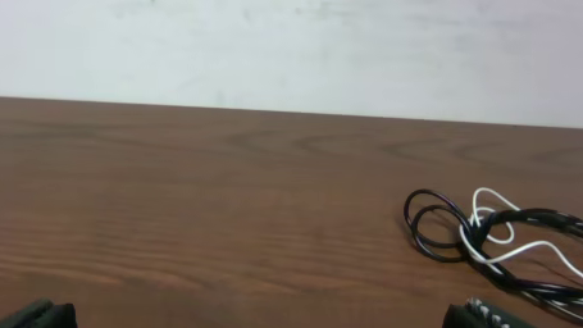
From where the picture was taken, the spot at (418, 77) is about 611 millimetres away.
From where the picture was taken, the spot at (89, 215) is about 377 millimetres away.
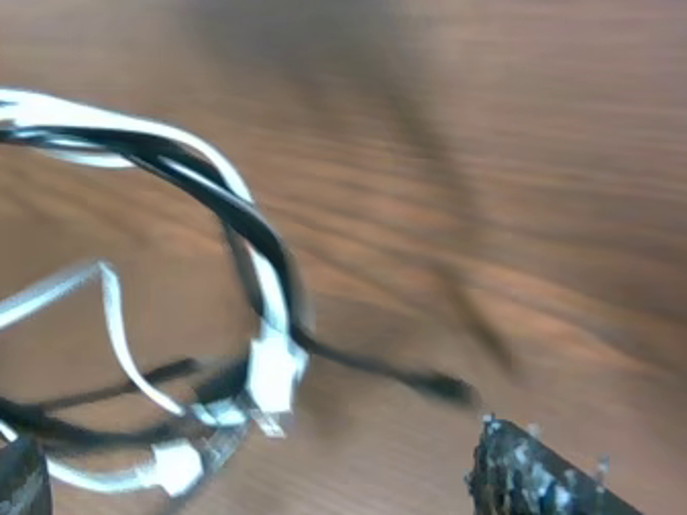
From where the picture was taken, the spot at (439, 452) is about 294 millimetres away.
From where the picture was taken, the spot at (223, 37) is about 437 millimetres away.
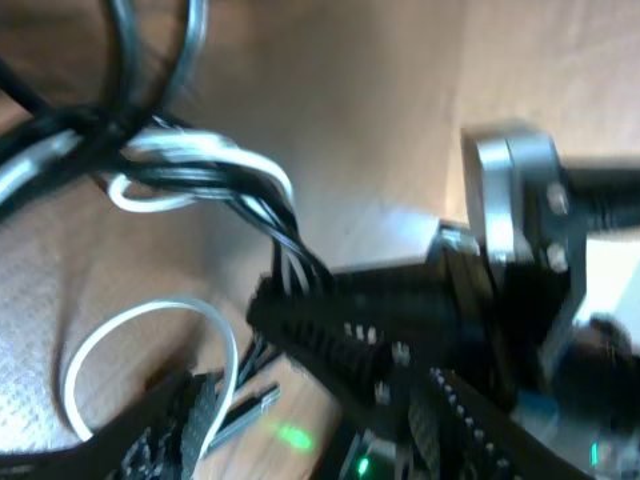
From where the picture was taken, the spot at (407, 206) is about 545 millimetres away.
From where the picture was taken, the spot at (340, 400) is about 172 millimetres away.
